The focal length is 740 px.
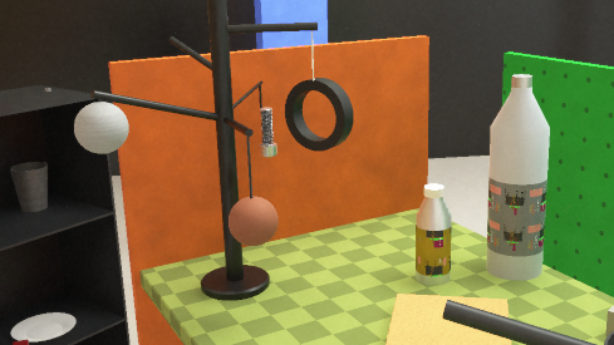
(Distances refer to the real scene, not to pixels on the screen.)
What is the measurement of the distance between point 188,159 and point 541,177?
55.9 centimetres

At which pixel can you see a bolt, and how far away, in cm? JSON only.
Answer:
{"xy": [266, 136], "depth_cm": 122.2}

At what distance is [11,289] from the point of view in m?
2.023

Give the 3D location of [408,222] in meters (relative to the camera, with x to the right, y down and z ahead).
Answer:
(0.192, 0.095, 1.380)

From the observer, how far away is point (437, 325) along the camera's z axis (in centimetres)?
95.2

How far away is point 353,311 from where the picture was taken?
3.434 ft

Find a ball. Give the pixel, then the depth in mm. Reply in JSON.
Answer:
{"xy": [253, 221], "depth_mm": 963}

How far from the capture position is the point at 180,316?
105.7cm

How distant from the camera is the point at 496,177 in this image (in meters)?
1.096

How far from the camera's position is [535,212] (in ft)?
3.579

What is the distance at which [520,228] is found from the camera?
1.095 m

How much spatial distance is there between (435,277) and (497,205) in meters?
0.146

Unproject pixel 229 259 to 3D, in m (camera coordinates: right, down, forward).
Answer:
(-0.117, 0.131, 1.121)

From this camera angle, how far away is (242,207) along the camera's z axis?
3.189 ft
